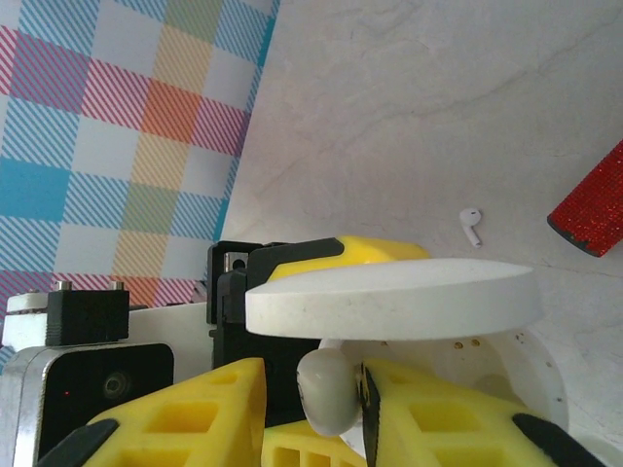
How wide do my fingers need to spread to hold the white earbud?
Approx. 0.5in

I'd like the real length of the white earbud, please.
Approx. 0.7in

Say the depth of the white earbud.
Approx. 3.2in

